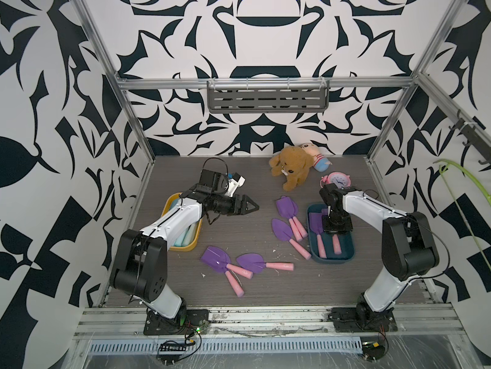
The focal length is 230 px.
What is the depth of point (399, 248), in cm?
48.5
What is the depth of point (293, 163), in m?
0.968
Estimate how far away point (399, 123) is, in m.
1.060
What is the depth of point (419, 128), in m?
0.934
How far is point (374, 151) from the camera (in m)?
1.223
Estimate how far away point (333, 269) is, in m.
0.870
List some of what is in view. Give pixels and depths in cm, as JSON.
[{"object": "brown plush dog", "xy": [294, 163], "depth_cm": 97.0}, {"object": "small pig doll", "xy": [322, 163], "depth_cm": 111.9}]
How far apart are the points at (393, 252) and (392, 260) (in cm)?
2.1
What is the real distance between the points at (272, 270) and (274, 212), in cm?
24.5
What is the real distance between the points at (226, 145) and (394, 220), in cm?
88.8
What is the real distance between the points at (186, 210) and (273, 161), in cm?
54.4
